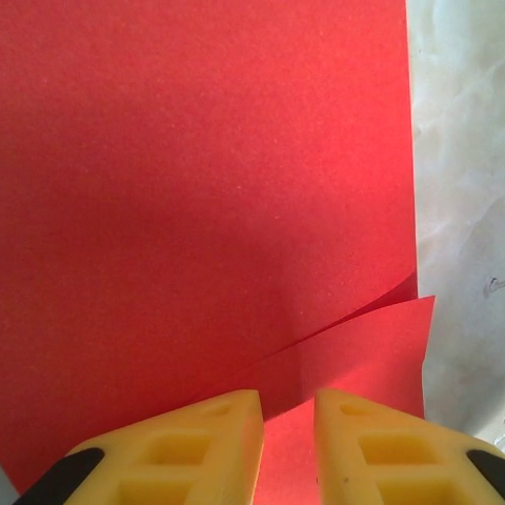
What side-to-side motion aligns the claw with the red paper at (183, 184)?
Centering the tool tip on the red paper at (183, 184) calls for a sideways translation of 1.8 cm left.
